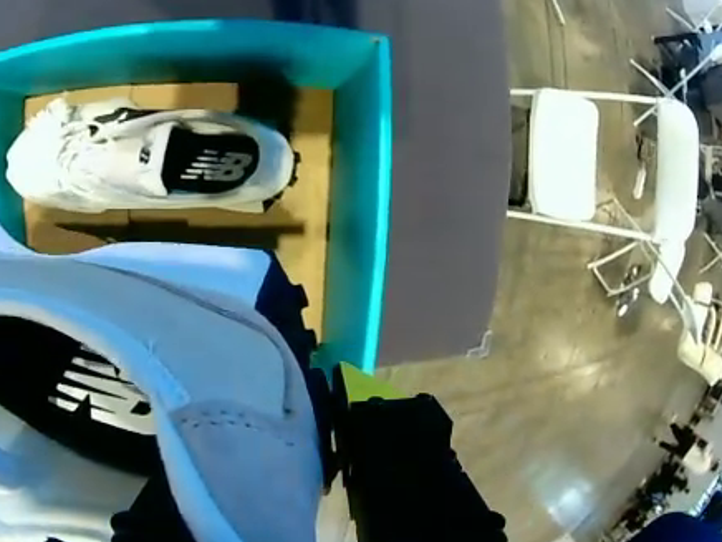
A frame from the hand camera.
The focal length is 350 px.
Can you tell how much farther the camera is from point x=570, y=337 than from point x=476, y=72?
144.4 centimeters
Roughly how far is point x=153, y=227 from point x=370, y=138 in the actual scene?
23.5 centimeters
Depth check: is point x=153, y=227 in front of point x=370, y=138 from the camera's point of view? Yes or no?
no
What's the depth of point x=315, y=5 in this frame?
29.4 centimeters
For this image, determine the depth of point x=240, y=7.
27.2 centimeters
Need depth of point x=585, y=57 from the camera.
131.9 centimeters
